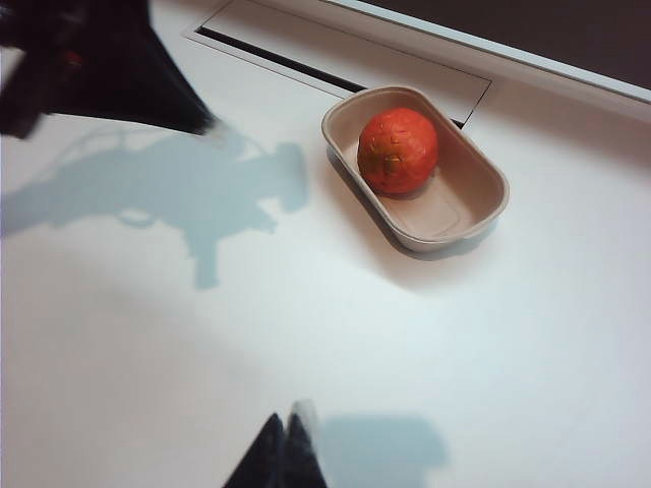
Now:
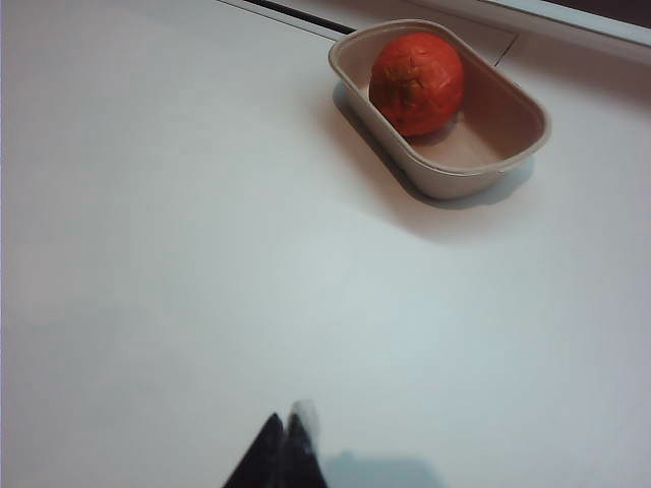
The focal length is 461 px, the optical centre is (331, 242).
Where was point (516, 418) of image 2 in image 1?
[474, 443]
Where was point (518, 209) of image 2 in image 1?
[483, 260]
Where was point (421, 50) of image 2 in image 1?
[400, 128]
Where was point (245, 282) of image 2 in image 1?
[259, 332]
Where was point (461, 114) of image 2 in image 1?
[437, 168]
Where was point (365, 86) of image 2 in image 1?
[355, 142]
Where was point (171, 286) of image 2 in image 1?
[198, 337]
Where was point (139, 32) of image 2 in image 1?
hidden
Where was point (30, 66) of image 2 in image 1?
[55, 124]
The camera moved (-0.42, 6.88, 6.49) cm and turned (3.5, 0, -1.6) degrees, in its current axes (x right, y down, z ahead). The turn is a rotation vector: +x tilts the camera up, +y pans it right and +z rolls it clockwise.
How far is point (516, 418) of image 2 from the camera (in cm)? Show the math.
Match in image 1: (474, 443)
Lens distortion: small
Corrected for the turn = (474, 443) rotated by (-3.5, 0, 1.6) degrees = (472, 482)
Shift in y = 482 - 418 = 64 px
Pixels from centre = 482 - 242 = 240 px
Depth = (focal length * move down - pixels from centre * move ahead) / shift = (461 * 6.88 - 240 * 6.49) / 64 = (3171.68 - 1557.6) / 64 = 1614.08 / 64 = 25.2 cm
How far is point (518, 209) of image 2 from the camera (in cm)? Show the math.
Match in image 1: (483, 260)
Lens distortion: small
Corrected for the turn = (483, 260) rotated by (-3.5, 0, 1.6) degrees = (483, 293)
Shift in y = 293 - 209 = 84 px
Pixels from centre = 293 - 242 = 51 px
Depth = (focal length * move down - pixels from centre * move ahead) / shift = (461 * 6.88 - 51 * 6.49) / 84 = (3171.68 - 330.99) / 84 = 2840.69 / 84 = 33.8 cm
